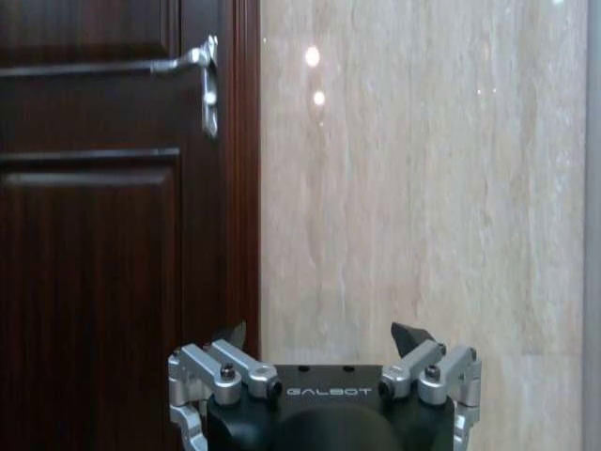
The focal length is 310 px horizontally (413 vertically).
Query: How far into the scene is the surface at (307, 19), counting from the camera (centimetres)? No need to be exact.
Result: Close to 49 centimetres.
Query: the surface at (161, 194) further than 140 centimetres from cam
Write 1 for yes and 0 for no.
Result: 0
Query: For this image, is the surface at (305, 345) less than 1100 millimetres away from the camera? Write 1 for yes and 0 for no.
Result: 1
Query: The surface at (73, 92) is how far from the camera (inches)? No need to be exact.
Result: Somewhere near 25 inches.
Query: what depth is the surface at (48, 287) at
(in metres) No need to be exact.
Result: Looks like 0.64 metres.
